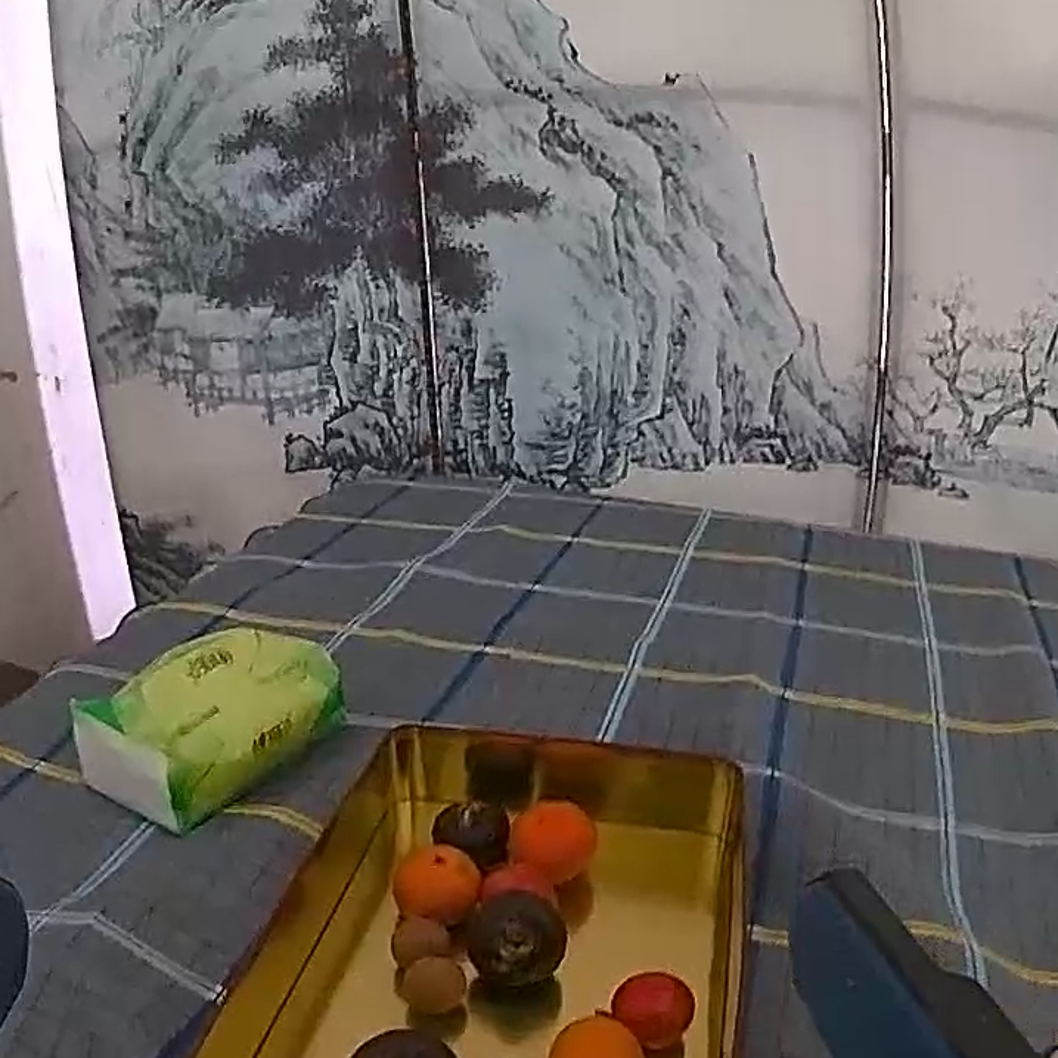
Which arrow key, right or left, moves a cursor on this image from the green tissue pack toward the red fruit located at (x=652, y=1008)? right
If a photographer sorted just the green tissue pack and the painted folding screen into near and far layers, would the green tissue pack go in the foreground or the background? the foreground
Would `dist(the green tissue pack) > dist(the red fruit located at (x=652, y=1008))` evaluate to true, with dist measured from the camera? yes
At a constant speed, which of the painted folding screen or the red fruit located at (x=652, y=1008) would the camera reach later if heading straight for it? the painted folding screen
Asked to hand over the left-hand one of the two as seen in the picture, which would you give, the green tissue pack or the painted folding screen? the green tissue pack
